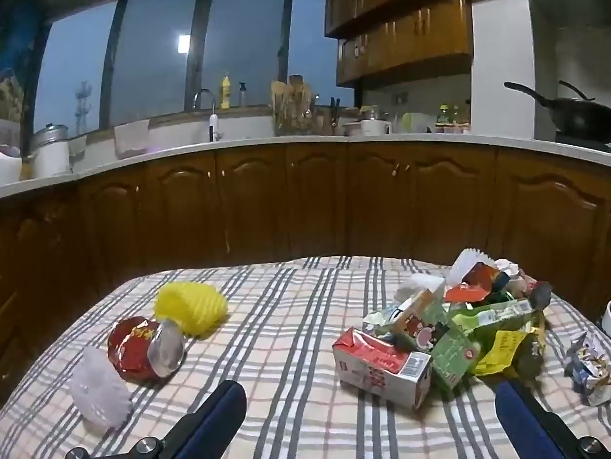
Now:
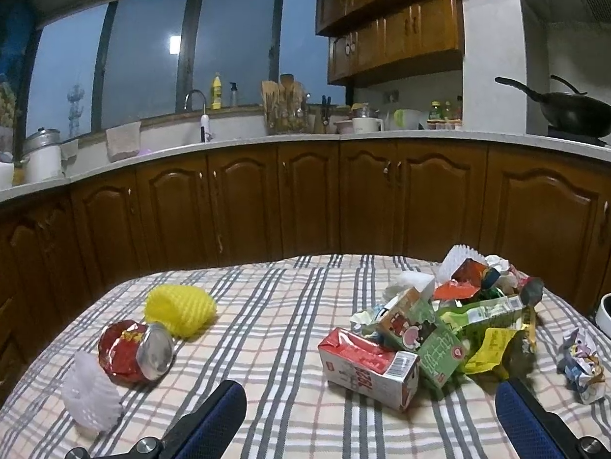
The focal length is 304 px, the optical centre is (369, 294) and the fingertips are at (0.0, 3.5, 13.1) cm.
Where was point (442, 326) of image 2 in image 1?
[454, 328]
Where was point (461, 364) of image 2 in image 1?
[471, 365]
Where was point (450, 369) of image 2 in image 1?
[461, 370]
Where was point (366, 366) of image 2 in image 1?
[380, 366]
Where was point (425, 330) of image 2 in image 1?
[438, 332]
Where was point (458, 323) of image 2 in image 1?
[469, 325]
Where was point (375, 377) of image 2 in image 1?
[389, 376]
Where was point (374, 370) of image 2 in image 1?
[389, 370]
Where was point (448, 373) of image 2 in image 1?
[459, 374]
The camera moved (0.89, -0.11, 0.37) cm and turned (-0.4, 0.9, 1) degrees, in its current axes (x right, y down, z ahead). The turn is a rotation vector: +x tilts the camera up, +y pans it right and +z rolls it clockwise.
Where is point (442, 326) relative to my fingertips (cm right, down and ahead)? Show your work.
Match in image 1: (454, 328)
Lens distortion: small
With the camera's turn undone = (454, 328) rotated by (0.4, -0.9, -1) degrees = (449, 324)
Shift in x = 449 - 442 = 7 px, too small to triangulate
Depth: about 26.9 cm
Right of the camera: about 6.6 cm
Down from the camera: about 2.9 cm
Offset = (right, down, depth) - fingertips = (6.6, 2.9, 26.9) - (0.0, 3.5, 13.1) = (6.6, -0.6, 13.8) cm
Between the fingers? no
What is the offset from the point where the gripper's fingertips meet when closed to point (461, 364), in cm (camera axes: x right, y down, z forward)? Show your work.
Match in image 1: (471, 365)
Lens distortion: small
With the camera's turn undone = (471, 365) rotated by (0.4, -0.9, -1) degrees = (467, 361)
Shift in x = 467 - 461 = 6 px, too small to triangulate
Depth: about 29.1 cm
Right of the camera: about 9.3 cm
Down from the camera: about 7.0 cm
Offset = (right, down, depth) - fingertips = (9.3, 7.0, 29.1) - (0.0, 3.5, 13.1) = (9.3, 3.5, 16.0) cm
Between the fingers? no
